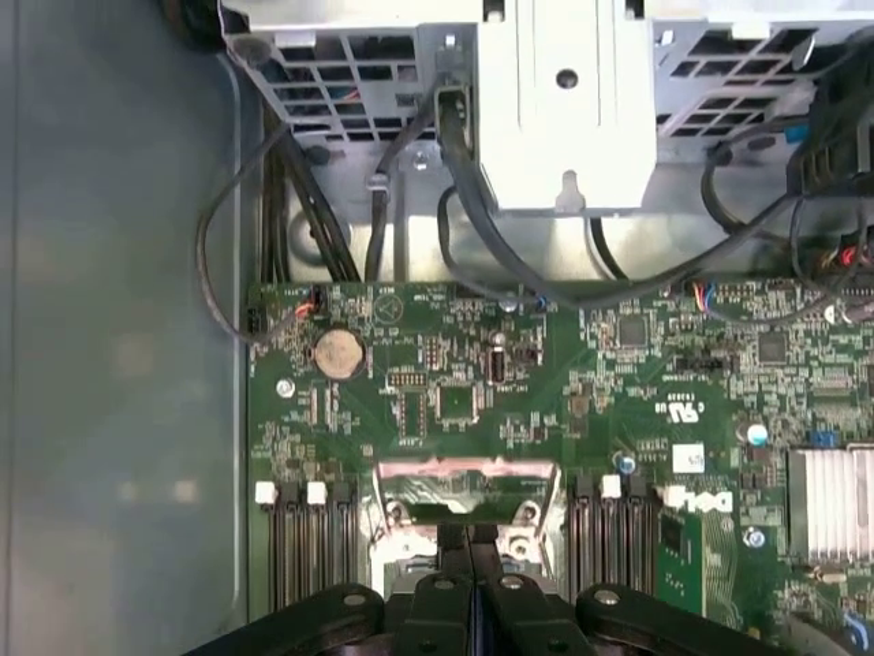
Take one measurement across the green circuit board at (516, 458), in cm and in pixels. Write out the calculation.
Real size ≈ 22.6 cm
Endpoints: (249, 452), (790, 466)
Size in the image = √((790 − 249)² + (466 − 452)²) = 541 px
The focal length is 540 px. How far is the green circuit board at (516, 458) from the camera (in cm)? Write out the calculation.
Depth = focal length × real size ÷ size in the image = 540 × 22.6 ÷ 541 = 22.6 cm
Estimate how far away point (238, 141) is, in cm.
22.5
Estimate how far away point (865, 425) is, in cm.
22.2
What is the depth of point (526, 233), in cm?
24.3
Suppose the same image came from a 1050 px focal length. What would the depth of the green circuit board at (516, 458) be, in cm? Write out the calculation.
Depth = focal length × real size ÷ size in the image = 1050 × 22.6 ÷ 541 = 43.9 cm
